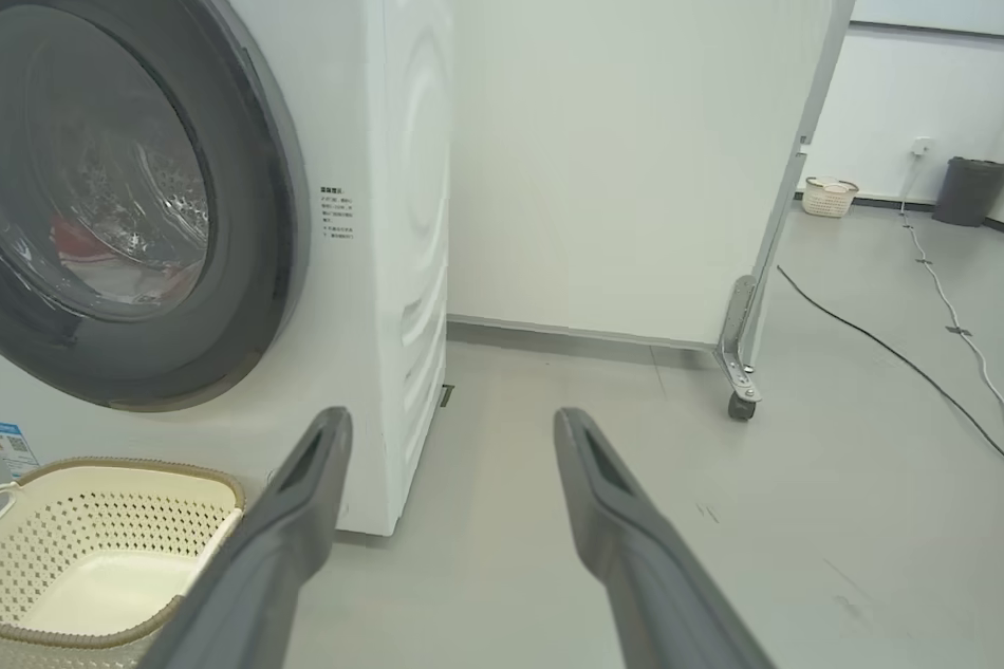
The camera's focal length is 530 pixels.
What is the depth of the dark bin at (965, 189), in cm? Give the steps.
Real size ≈ 20.0 cm
Edges: (943, 182), (996, 199)
Size in the image = √((996 - 943)² + (199 - 182)²) = 56 px
Depth = focal length × real size / size in the image = 530 × 20.0 / 56 = 189.3 cm
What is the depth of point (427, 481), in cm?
75.0
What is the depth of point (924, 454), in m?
0.81
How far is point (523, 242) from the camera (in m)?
0.97
